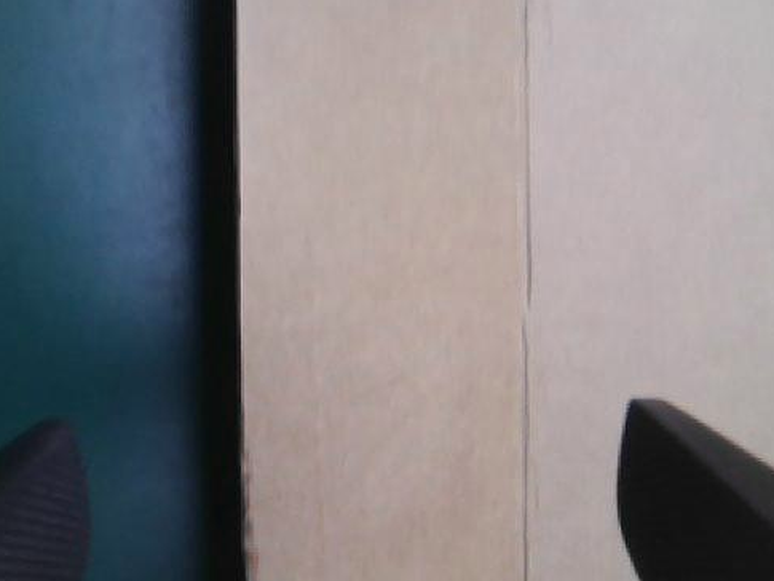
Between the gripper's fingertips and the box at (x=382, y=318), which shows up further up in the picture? The box at (x=382, y=318)
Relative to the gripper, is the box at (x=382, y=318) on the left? Nope
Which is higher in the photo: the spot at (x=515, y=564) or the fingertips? The fingertips
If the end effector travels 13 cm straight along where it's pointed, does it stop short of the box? Nope
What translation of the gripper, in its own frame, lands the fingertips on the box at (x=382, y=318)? Right: 1.1 cm, down: 2.3 cm, forward: 10.4 cm
